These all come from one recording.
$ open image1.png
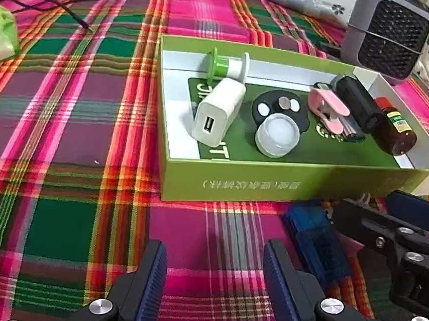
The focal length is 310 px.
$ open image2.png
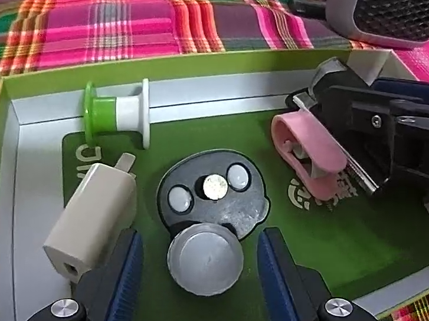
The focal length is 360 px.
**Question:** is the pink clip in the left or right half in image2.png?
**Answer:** Right.

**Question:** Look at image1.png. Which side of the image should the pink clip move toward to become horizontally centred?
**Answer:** Left.

